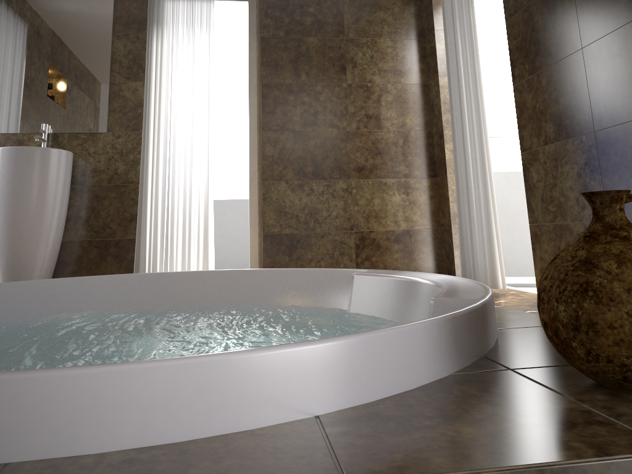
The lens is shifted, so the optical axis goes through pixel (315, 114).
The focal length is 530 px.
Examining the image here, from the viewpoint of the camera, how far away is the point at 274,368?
0.65 metres

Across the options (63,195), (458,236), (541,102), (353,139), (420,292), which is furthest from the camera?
(353,139)

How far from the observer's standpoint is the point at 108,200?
3544mm

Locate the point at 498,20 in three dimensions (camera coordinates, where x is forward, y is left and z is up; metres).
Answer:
(3.81, -1.31, 0.67)

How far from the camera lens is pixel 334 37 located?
4.03 metres

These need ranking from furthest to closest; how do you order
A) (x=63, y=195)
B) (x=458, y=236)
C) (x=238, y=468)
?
(x=458, y=236) > (x=63, y=195) > (x=238, y=468)

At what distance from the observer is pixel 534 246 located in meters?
2.61

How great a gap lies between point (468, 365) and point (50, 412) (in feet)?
2.07

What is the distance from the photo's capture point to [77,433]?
1.87ft

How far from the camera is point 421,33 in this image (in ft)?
13.6

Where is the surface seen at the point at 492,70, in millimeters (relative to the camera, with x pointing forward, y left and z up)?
(3770, -1245, 308)

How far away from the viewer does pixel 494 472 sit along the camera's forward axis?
1.64 feet

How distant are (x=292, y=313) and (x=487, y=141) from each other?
66.5 inches

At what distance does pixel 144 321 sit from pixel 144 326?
0.32 ft

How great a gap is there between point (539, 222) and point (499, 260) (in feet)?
1.40

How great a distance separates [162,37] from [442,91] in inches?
80.5

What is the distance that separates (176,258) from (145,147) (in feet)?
2.52

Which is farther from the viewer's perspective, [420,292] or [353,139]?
[353,139]

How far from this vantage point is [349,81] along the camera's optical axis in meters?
3.97

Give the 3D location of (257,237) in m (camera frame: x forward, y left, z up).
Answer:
(3.72, 0.41, -0.86)

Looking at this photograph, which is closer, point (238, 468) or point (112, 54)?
point (238, 468)

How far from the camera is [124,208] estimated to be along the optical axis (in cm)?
355
